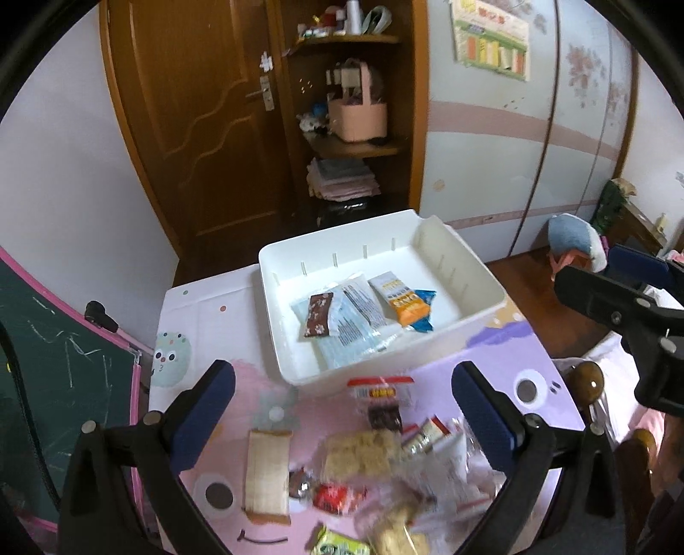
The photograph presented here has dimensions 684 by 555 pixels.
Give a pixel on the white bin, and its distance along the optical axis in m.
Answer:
(479, 295), 0.369 m

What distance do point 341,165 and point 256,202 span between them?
22.07 inches

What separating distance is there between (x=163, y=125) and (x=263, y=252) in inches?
47.51

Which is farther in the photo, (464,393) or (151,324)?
(151,324)

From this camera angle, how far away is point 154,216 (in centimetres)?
122.1

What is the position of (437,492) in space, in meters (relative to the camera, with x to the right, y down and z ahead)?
(0.095, 0.198, 0.185)

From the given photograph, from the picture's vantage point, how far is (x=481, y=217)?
3.598 ft

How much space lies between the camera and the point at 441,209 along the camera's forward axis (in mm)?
1006

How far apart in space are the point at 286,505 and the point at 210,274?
1.477 metres

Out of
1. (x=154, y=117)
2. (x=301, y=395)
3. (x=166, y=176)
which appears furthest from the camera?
(x=166, y=176)

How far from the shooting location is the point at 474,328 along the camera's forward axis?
336 mm

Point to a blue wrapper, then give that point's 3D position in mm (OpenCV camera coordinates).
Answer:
(427, 296), at (140, 12, 408)

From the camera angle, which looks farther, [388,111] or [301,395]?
[388,111]

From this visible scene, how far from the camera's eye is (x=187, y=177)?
117.2 centimetres

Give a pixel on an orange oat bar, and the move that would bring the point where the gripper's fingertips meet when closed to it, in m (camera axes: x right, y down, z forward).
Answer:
[400,301], offset (0.089, -0.016, 0.252)

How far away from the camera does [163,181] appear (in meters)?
1.132

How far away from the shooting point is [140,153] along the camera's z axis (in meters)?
0.959

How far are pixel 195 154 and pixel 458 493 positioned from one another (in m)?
1.569

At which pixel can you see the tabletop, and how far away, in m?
(205, 325), 0.426 m

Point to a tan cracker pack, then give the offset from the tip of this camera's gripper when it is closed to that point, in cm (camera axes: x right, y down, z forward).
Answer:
(267, 474), offset (-8.8, 19.1, 12.3)

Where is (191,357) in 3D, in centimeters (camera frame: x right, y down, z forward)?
(-25.2, 11.6, 38.3)

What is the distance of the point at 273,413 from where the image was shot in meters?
0.320

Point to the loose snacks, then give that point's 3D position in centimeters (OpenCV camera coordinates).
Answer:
(368,453), at (3.0, 17.9, 24.6)
